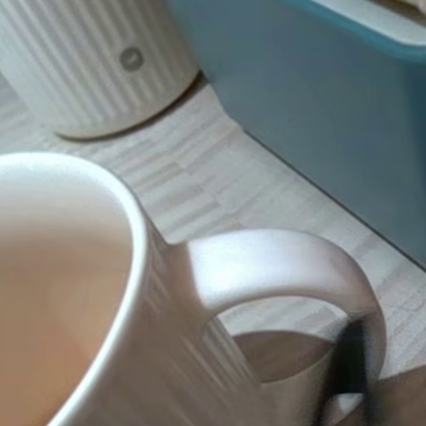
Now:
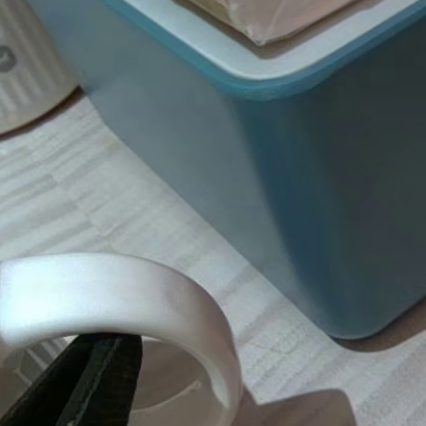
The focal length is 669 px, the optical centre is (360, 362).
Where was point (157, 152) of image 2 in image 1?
[286, 133]
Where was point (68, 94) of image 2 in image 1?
[185, 90]
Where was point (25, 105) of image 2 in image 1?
[149, 101]
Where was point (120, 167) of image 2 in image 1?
[241, 152]
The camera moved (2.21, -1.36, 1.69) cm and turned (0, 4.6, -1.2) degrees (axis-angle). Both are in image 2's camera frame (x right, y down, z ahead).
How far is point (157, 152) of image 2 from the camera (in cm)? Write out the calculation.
Match in image 1: (286, 133)
Lens distortion: small
Without the rotation = (286, 133) rotated by (0, -4.6, 1.2) degrees = (236, 128)
Parallax in x = 236 - 157 = 79 px
Pixels from centre = 236 - 360 = -124 px
Depth = (focal length * move right - pixels from centre * move ahead) / parallax = (669 * 2.21 - (-124) * 1.69) / 79 = (1478.49 - (-209.56)) / 79 = 1688.05 / 79 = 21.4 cm
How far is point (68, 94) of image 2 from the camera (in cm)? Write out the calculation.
Match in image 1: (185, 90)
Lens distortion: small
Without the rotation = (185, 90) rotated by (0, -4.6, 1.2) degrees = (132, 79)
Parallax in x = 132 - 68 = 64 px
Pixels from centre = 132 - 360 = -228 px
Depth = (focal length * move right - pixels from centre * move ahead) / parallax = (669 * 2.21 - (-228) * 1.69) / 64 = (1478.49 - (-385.32)) / 64 = 1863.81 / 64 = 29.1 cm
